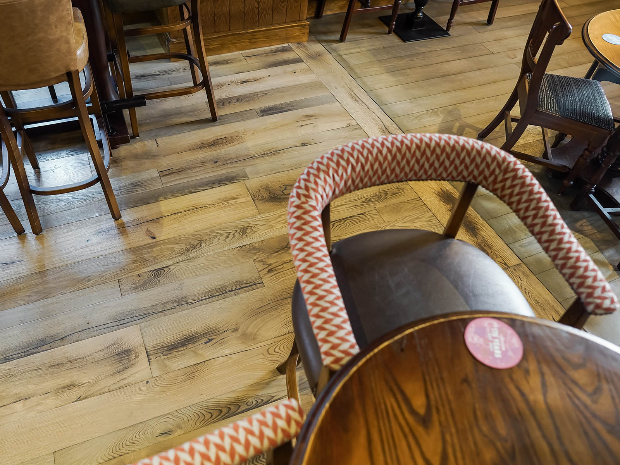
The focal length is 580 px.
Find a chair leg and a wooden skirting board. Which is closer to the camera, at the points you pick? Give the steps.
Chair leg: pixel (93, 141), depth: about 198.1 cm
Wooden skirting board: pixel (248, 38), depth: about 305.3 cm
Depths: 198.1 < 305.3
Closer to the camera: chair leg
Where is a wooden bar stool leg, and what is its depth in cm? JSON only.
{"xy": [13, 155], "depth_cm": 192.4}
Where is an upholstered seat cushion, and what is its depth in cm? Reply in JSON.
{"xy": [407, 286], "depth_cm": 141.3}
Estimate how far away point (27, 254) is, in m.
2.072
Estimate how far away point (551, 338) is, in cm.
115.3
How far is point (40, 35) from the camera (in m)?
1.635
